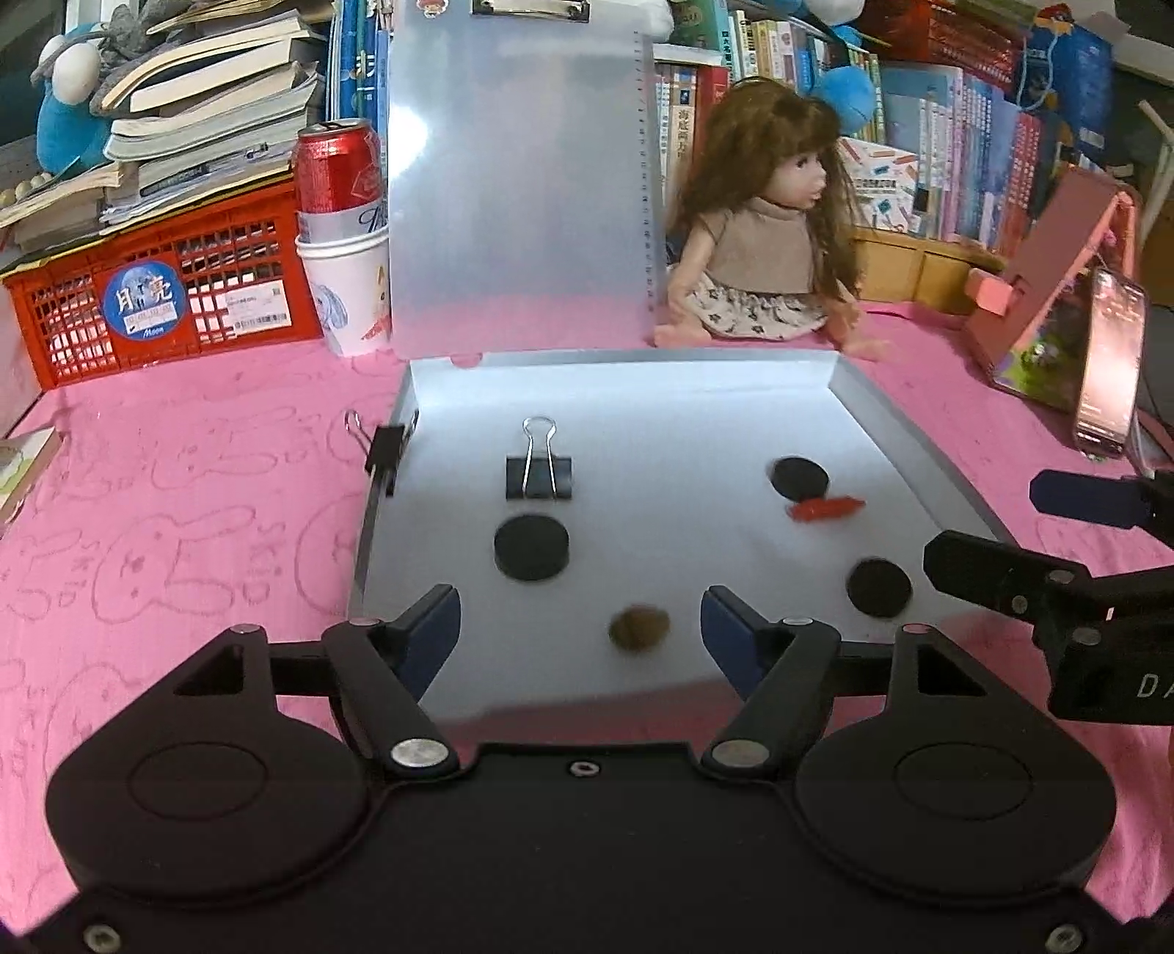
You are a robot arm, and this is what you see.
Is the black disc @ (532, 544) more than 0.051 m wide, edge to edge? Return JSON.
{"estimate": false}

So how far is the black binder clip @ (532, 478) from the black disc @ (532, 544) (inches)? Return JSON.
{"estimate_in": 1.7}

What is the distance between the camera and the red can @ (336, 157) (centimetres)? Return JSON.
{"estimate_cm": 30.6}

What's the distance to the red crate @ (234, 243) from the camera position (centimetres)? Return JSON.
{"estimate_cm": 37.3}

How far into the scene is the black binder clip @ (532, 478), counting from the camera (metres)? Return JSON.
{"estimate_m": 0.275}

